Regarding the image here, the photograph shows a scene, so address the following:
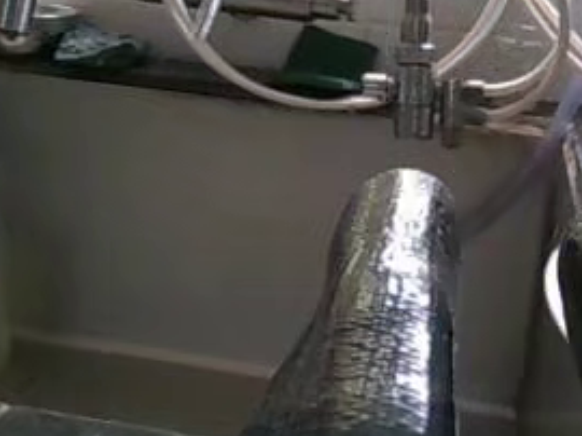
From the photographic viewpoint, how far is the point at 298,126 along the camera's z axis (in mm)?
628

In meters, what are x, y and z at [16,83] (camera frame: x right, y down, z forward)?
(-0.206, -0.103, 0.675)

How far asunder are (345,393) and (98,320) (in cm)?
68.2

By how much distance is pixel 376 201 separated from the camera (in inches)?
3.75

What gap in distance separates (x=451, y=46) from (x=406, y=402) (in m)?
0.590

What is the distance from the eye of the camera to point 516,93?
0.487 metres

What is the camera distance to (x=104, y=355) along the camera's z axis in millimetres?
720

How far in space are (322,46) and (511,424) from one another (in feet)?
1.016

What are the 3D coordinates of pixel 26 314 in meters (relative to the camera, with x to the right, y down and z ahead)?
(-0.213, 0.077, 0.732)

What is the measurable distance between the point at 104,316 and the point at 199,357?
8.4 cm

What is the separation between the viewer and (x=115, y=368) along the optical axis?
70.4 centimetres

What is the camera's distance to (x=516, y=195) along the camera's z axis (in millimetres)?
586

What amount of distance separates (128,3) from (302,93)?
0.534 ft

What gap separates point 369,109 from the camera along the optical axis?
60.0cm

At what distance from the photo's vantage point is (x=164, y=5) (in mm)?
614

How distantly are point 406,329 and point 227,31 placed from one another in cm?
59.5

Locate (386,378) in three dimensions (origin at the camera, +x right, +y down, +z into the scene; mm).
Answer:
(7, 12, 65)

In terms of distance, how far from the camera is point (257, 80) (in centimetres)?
61.4
